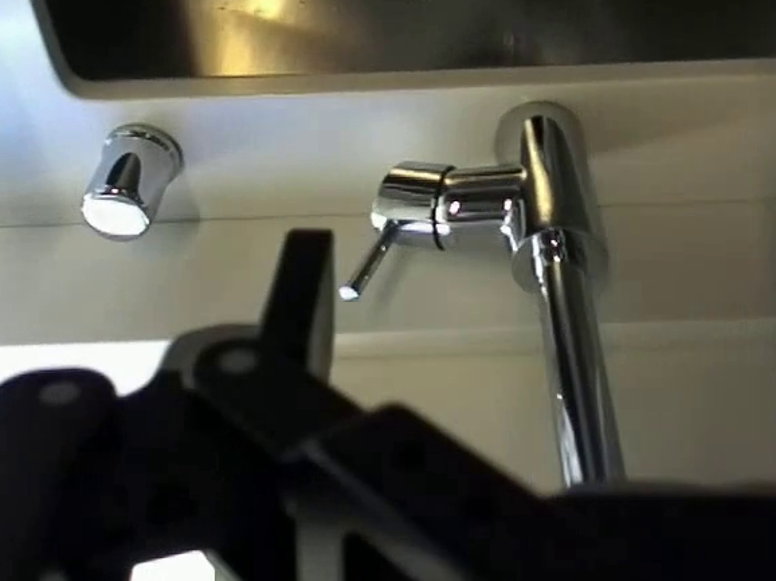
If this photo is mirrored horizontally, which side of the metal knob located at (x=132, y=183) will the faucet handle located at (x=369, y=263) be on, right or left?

left

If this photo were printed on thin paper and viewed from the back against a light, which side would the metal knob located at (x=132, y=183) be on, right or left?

right

